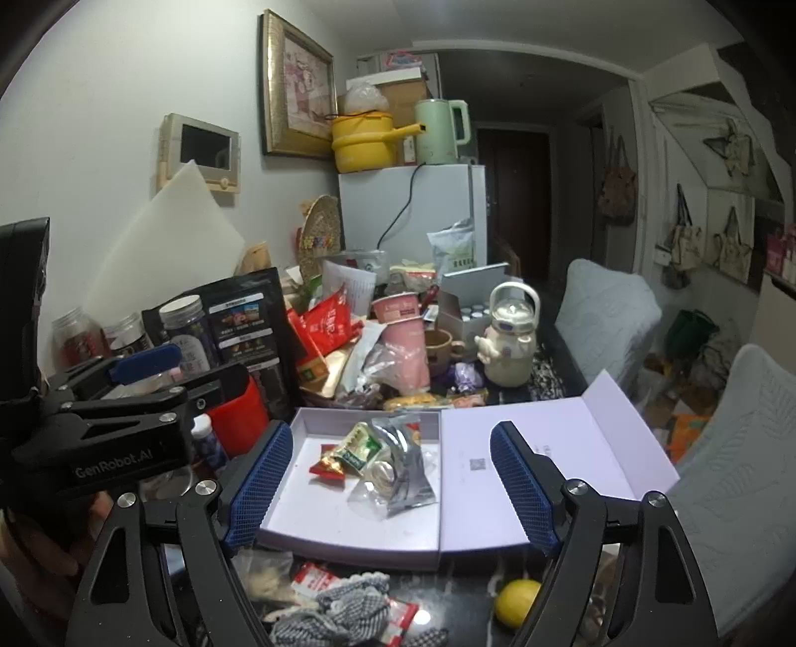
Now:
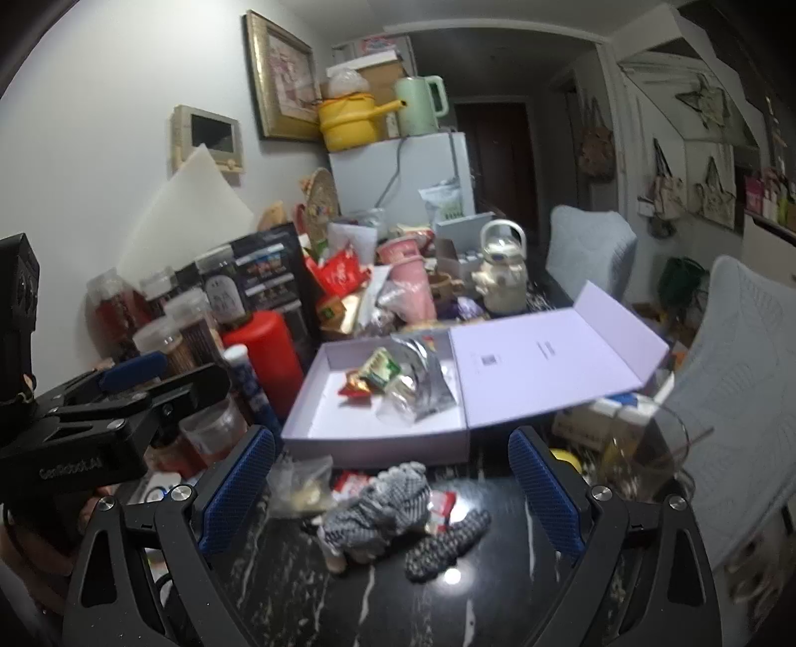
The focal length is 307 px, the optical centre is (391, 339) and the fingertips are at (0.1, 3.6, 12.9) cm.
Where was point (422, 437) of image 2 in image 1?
[389, 551]
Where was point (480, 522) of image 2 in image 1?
[436, 643]
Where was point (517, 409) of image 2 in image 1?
[496, 535]
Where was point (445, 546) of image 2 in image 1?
out of view
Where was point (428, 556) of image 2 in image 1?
out of view
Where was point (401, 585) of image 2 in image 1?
out of view
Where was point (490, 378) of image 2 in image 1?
[476, 487]
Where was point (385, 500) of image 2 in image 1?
[339, 620]
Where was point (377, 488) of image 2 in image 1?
[333, 607]
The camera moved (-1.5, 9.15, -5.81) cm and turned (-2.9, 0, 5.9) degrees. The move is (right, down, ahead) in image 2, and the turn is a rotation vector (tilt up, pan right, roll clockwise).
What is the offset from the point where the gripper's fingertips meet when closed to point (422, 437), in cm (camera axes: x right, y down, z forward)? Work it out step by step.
In image 1: (389, 551)
Lens distortion: too large to triangulate
Depth by eye ≈ 32.2 cm
Right of the camera ≈ 3.3 cm
Down from the camera ≈ 10.6 cm
From the fingertips = (right, down, depth) - fingertips = (3.3, 10.6, 32.2) - (0.1, 3.6, 12.9) = (3.2, 7.0, 19.3) cm
Between the fingers? no
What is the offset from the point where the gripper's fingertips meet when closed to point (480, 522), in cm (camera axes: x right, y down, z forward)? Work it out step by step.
In image 1: (436, 643)
Lens distortion: too large to triangulate
Depth by eye ≈ 24.8 cm
Right of the camera ≈ 8.5 cm
Down from the camera ≈ 17.5 cm
From the fingertips = (right, down, depth) - fingertips = (8.5, 17.5, 24.8) - (0.1, 3.6, 12.9) = (8.4, 13.9, 11.9) cm
Between the fingers? no
